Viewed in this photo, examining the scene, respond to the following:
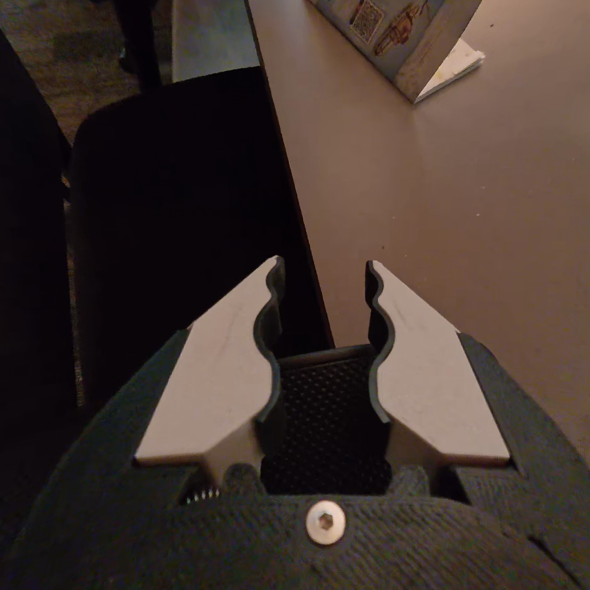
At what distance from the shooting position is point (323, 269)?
0.776 feet

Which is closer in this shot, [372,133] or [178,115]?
[372,133]

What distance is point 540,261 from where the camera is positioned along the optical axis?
23.0 centimetres

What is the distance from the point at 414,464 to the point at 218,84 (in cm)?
55.8

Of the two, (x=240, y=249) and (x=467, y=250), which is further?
(x=240, y=249)

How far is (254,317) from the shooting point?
101 mm

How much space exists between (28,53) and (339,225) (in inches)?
62.91

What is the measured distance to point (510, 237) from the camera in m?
0.237

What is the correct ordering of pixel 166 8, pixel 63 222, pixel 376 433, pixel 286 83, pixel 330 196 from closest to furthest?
pixel 376 433 < pixel 330 196 < pixel 286 83 < pixel 63 222 < pixel 166 8

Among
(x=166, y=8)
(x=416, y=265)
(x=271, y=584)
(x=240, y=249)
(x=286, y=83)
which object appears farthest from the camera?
(x=166, y=8)

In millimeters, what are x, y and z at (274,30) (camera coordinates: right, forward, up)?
(-16, 310, 244)

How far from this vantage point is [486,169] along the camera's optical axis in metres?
0.257

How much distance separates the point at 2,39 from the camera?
1.287ft

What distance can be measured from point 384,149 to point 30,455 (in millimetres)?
289

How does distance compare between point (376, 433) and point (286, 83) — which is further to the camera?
point (286, 83)

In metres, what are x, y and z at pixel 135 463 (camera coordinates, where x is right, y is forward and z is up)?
(-0.029, 0.065, -0.032)

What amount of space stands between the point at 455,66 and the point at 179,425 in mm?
357

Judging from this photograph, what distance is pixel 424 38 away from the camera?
10.09 inches

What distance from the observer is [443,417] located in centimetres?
6.7

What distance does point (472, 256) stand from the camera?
9.22 inches

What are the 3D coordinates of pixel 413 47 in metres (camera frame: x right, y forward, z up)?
(0.100, 0.264, 0.204)

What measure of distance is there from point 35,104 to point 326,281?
1.469 ft

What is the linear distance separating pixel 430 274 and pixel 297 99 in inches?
7.34
